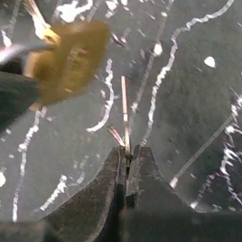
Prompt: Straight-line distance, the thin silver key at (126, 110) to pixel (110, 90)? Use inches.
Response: 0.5in

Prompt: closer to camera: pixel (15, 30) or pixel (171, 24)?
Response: pixel (171, 24)

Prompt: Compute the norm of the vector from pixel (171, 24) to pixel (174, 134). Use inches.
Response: 2.1in

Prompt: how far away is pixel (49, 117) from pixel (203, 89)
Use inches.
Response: 3.6in

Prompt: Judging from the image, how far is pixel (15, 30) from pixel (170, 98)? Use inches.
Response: 4.1in

